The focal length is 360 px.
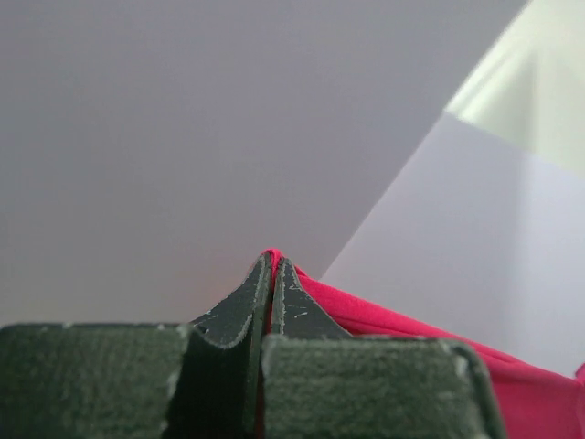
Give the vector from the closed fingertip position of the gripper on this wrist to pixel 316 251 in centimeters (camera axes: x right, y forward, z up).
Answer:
(8.1, 90.7, -6.8)

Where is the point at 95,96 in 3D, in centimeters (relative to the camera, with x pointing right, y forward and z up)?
(-30.5, 55.3, 19.5)

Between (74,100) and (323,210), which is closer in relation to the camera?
(74,100)

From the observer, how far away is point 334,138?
84.8cm

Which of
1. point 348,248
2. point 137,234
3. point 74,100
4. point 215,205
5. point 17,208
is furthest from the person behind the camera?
point 348,248

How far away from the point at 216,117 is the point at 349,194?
17.87 inches

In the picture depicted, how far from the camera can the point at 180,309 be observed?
0.913 meters

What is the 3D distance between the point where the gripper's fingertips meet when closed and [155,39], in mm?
539

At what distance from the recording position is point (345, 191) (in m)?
0.976

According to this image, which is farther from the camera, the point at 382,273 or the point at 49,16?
the point at 382,273

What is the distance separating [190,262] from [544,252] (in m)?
0.791

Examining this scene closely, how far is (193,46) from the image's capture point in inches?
22.88

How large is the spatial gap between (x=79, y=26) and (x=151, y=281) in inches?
20.44

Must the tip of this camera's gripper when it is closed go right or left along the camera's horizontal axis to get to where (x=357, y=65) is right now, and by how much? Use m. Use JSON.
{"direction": "right", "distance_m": 0.149}

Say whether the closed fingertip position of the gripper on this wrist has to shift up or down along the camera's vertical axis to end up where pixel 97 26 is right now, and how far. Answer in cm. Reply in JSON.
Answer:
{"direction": "up", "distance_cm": 29.5}

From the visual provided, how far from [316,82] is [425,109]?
373 millimetres

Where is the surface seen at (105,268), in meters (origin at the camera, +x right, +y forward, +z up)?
(-0.384, 0.736, -0.096)

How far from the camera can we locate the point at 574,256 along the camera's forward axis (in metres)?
0.736

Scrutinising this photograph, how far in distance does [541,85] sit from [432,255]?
1.775ft

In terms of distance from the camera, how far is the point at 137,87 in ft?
1.887

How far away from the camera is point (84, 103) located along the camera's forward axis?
1.810ft

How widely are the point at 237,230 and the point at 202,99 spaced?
323mm

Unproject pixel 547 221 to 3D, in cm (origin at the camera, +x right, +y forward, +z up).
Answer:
(56.8, 78.2, 0.0)

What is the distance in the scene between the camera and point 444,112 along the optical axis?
99.6 centimetres

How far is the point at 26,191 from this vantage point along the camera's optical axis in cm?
58.1

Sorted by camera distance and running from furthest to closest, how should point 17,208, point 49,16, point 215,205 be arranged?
point 215,205 → point 17,208 → point 49,16

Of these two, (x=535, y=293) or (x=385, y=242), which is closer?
(x=535, y=293)
